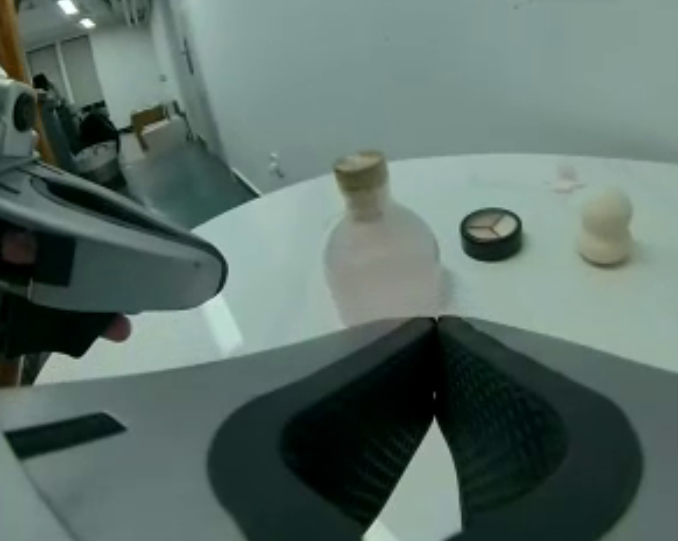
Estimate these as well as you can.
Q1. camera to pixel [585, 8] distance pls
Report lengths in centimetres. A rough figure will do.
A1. Around 25cm.

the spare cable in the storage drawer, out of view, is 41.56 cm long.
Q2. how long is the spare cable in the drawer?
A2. 41.56 cm

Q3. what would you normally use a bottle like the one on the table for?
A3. holding liquid

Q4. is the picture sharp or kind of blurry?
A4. it's kind of blurry, with soft detail across the scene.

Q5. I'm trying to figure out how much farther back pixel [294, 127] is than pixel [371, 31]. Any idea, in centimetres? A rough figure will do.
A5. Close to 62cm.

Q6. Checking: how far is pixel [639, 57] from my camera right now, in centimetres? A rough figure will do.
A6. It's 24cm away.

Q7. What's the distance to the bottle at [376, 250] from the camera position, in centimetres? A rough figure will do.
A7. Roughly 22cm from the viewpoint.

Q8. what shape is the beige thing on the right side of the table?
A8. it's a rounded gourd shape, with a narrower waist in the middle.

